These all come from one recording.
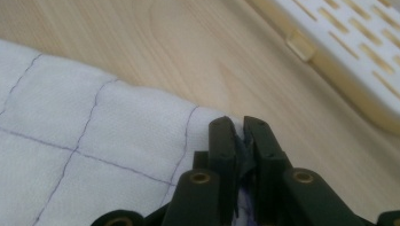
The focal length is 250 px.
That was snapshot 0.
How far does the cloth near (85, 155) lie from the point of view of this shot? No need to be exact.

I'd say 10 cm.

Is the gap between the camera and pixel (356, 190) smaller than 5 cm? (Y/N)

N

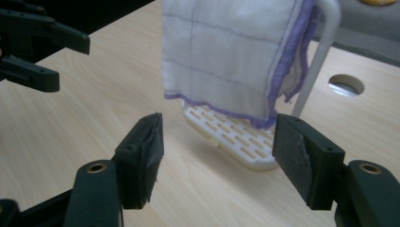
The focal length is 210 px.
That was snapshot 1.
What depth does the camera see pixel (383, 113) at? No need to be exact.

Roughly 28 cm from the viewpoint.

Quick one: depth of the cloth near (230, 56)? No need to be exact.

Roughly 16 cm.

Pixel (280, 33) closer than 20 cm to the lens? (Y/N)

Y

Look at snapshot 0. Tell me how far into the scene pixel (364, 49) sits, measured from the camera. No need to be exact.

I'd estimate 13 cm.

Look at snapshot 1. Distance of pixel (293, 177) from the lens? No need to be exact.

Pixel (293, 177) sits about 9 cm away.

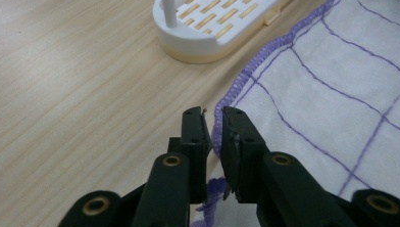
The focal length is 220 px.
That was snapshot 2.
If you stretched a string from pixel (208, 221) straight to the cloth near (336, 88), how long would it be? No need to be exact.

Roughly 12 cm in a straight line.

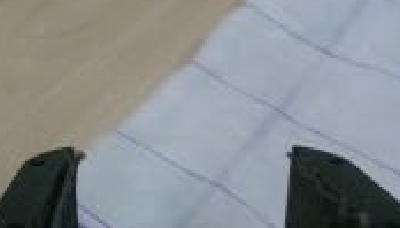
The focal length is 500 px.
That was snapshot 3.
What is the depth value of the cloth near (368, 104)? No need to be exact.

The cloth near (368, 104) sits about 22 cm away.

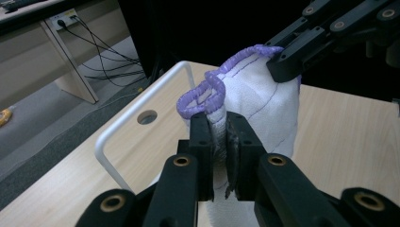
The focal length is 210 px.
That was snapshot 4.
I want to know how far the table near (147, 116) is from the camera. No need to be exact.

That's 50 cm.

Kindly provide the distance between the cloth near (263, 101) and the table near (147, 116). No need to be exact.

Somewhere around 41 cm.

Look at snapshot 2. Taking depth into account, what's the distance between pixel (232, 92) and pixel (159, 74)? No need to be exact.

approx 6 cm

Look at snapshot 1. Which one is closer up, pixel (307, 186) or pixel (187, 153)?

Closer: pixel (307, 186)

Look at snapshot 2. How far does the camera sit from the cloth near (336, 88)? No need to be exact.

Depth: 15 cm.

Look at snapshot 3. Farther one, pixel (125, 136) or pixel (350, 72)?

It's pixel (350, 72).

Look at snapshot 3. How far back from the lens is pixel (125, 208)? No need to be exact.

That's 18 cm.

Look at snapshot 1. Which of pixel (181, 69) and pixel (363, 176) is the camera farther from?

pixel (181, 69)

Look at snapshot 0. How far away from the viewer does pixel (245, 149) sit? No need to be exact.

Close to 9 cm.

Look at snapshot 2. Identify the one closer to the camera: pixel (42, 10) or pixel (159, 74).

That's pixel (159, 74).

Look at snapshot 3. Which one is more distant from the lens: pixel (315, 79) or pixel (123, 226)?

Pixel (315, 79).

